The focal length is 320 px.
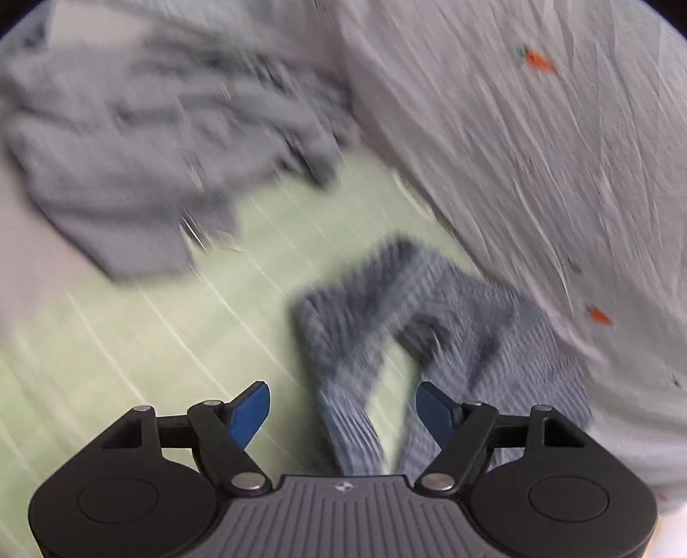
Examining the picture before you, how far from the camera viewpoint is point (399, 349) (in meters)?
0.336

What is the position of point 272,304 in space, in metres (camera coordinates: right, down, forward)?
(-0.060, -0.005, 0.263)

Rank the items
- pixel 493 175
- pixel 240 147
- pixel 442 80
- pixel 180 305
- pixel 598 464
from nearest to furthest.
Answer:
pixel 598 464
pixel 180 305
pixel 240 147
pixel 442 80
pixel 493 175

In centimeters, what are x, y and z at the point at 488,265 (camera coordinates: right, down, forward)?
(25.5, -8.0, 53.1)

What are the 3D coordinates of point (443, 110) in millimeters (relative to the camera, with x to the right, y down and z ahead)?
(148, -299, 399)

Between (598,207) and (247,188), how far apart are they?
51.2 centimetres

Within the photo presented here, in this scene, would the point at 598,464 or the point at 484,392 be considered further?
the point at 484,392

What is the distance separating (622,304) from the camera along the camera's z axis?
0.426m

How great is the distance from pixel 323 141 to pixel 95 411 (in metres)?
0.332

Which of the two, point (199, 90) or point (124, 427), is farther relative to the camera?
point (199, 90)

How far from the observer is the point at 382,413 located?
0.288m

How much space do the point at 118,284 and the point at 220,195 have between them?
4.33 inches

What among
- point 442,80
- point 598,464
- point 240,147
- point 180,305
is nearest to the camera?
point 598,464

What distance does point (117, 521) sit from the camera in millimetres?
38

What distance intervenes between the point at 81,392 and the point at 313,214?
276mm

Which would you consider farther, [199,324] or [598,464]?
[199,324]

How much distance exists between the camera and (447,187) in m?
0.484

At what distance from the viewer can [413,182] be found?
0.499 meters

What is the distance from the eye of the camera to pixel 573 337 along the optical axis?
50.9 centimetres

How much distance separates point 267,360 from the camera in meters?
0.239

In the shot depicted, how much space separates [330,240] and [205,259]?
0.460ft

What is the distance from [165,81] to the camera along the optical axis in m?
0.217

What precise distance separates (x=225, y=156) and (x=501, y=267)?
0.475 metres
